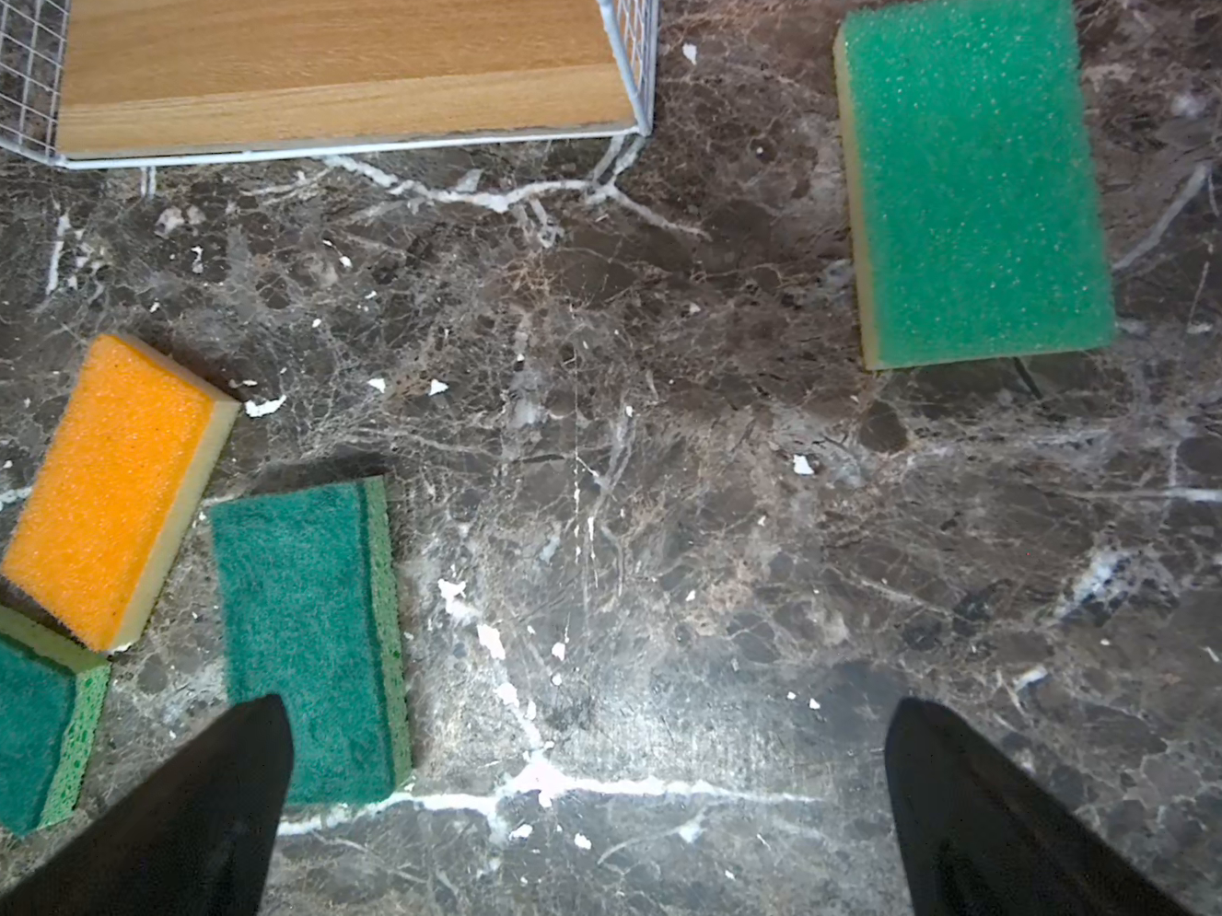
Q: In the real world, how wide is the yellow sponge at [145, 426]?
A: 2.9in
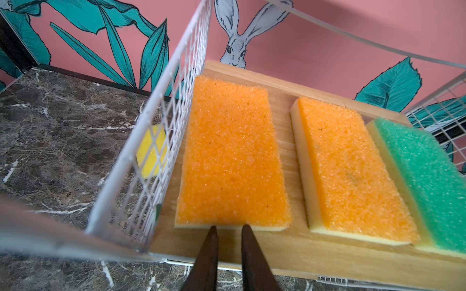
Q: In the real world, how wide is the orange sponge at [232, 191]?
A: 2.6in
